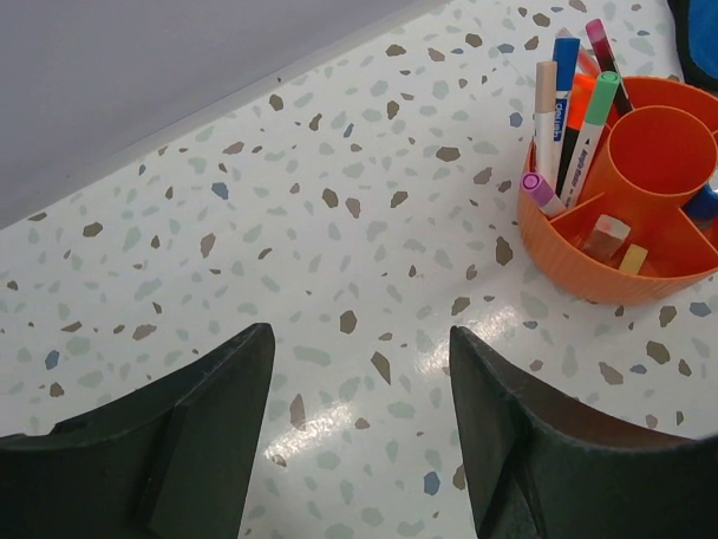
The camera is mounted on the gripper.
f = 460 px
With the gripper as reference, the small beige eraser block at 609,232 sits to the right.
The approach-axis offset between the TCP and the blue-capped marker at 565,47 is 8 inches.
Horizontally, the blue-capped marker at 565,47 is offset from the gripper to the right.
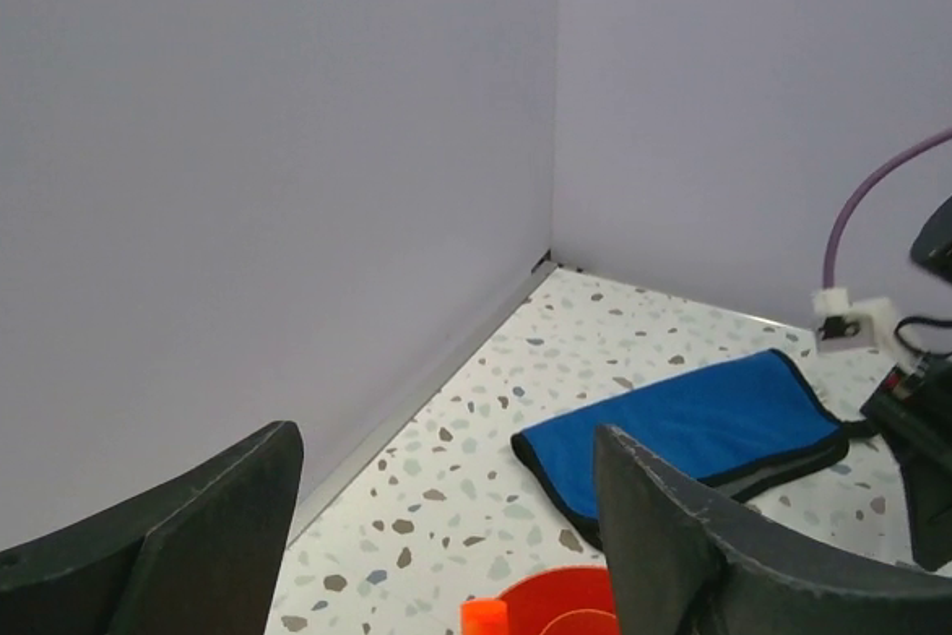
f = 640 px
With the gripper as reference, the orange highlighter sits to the right.
